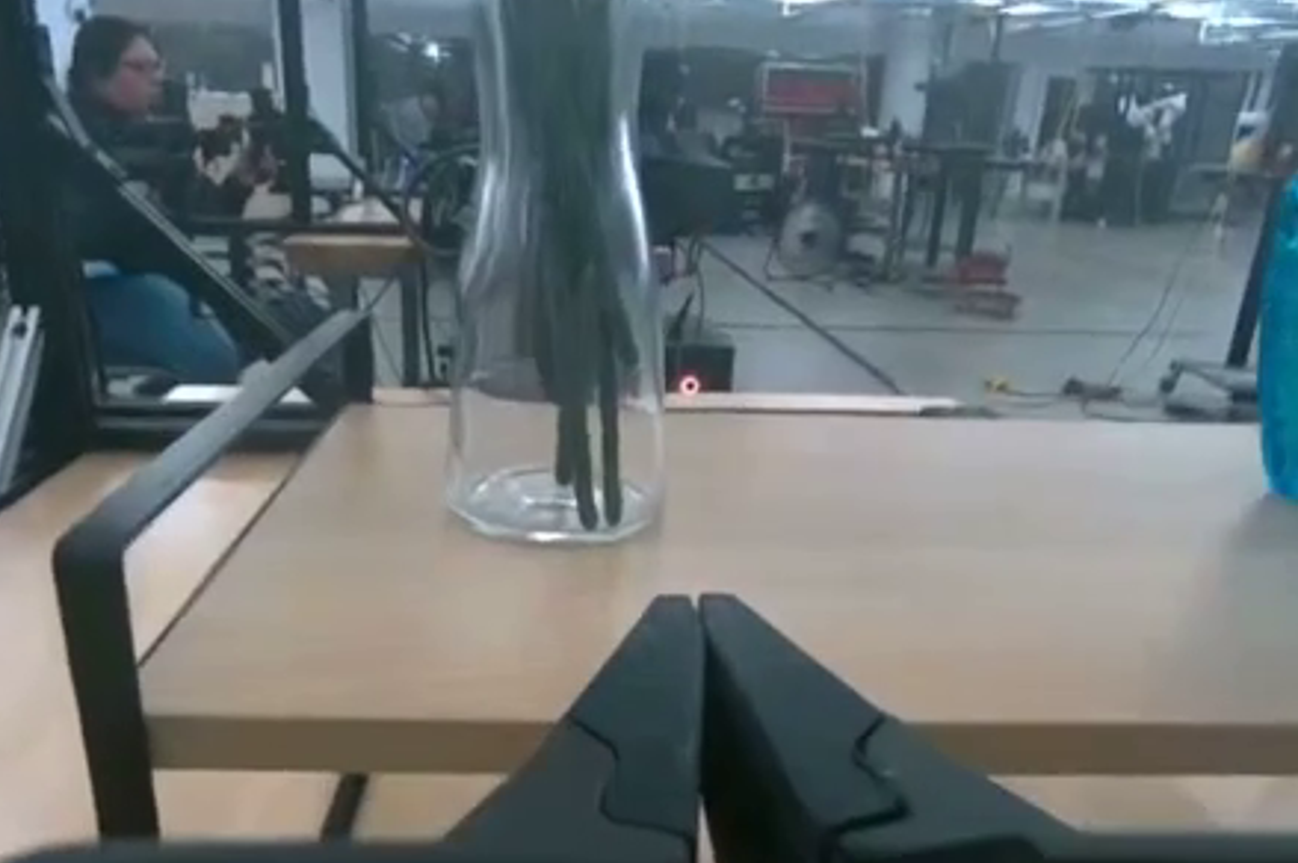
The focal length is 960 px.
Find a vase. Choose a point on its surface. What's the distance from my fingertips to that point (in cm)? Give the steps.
Where the fingertips would meet: at (709, 647), depth ≈ 10.9 cm
Vase: at (554, 430), depth ≈ 23.5 cm
Ahead = object depth − fingertip depth = 23.5 − 10.9 = 12.6 cm
Right of the fingertips ≈ -2.6 cm
Down from the fingertips ≈ -3.2 cm
Total distance = √(ahead² + right² + down²) = √(12.6² + (-2.6)² + (-3.2)²) = 13.3 cm
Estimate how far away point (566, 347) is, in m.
0.229
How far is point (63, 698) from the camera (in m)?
0.414
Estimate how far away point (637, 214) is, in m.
0.229
